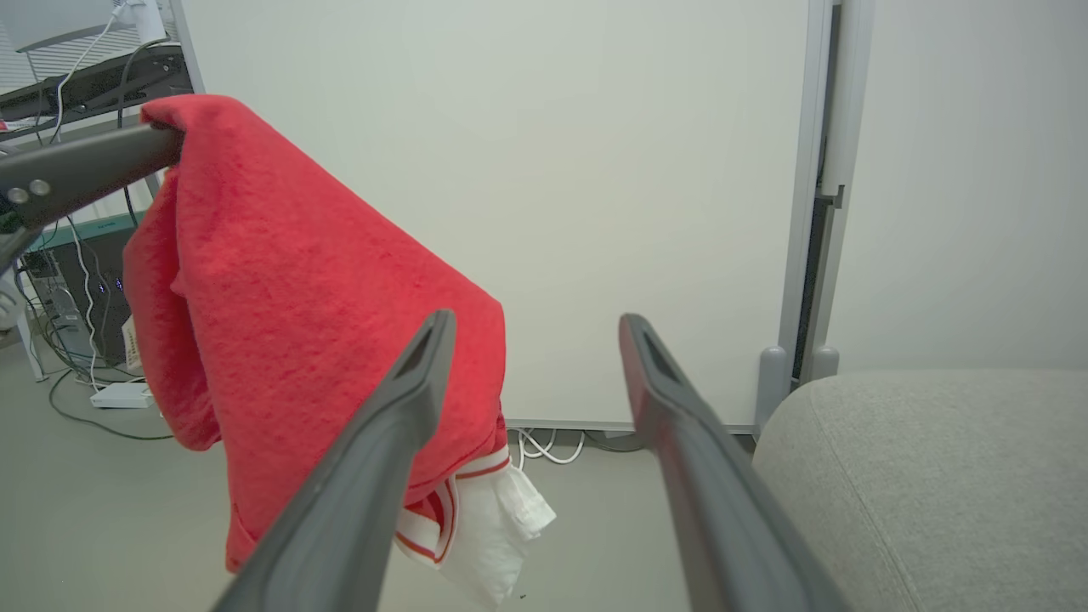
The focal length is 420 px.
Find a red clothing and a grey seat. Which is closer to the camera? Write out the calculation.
Red clothing: at (285, 290), depth ≈ 14.2 cm
Grey seat: at (923, 464), depth ≈ 29.4 cm
Compare the depths: 14.2 < 29.4
Closer to the camera: red clothing
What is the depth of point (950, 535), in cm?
24.4
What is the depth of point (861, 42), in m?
0.51
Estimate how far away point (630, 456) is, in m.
0.83
